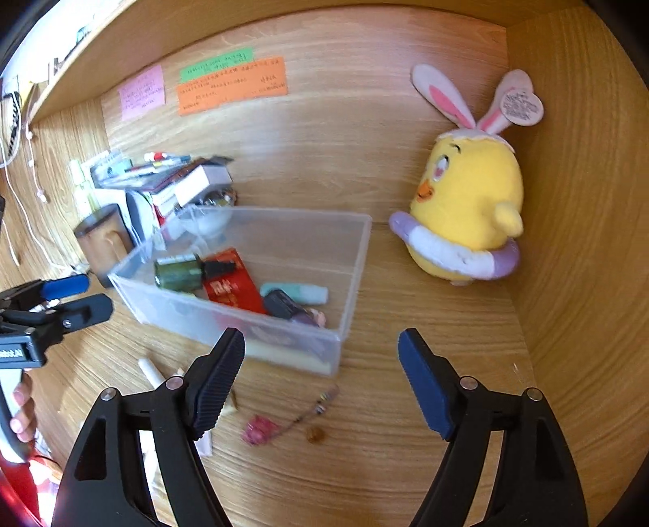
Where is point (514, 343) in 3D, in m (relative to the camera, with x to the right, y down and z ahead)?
(0.206, 0.080, 0.198)

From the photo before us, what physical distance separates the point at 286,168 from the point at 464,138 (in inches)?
10.54

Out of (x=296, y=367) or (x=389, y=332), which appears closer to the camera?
(x=296, y=367)

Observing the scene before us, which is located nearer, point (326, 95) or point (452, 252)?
point (452, 252)

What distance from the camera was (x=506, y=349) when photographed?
7.71 inches

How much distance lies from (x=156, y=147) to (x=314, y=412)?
52.7cm

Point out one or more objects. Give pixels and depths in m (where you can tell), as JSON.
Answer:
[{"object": "green bottle", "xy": [179, 274], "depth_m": 0.229}, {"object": "dark purple bottle", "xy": [288, 308], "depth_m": 0.221}, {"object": "pink trinket", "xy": [260, 430], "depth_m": 0.163}, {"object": "red packet", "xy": [233, 288], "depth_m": 0.268}, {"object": "clear plastic bin", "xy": [227, 320]}, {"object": "teal tube", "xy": [300, 292], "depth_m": 0.257}]

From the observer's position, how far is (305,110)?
309 mm

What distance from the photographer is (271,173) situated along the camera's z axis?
1.258 feet

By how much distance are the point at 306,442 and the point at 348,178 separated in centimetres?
34.3

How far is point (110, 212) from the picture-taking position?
26.6 centimetres

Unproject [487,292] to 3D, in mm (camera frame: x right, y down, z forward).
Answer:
(208, 30, 260)

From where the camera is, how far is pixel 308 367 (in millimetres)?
196

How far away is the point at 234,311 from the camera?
0.168m

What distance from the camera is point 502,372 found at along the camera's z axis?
0.178 meters

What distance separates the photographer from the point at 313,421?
0.558ft

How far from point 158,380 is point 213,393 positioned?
0.560 ft

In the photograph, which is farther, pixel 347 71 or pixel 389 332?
pixel 347 71
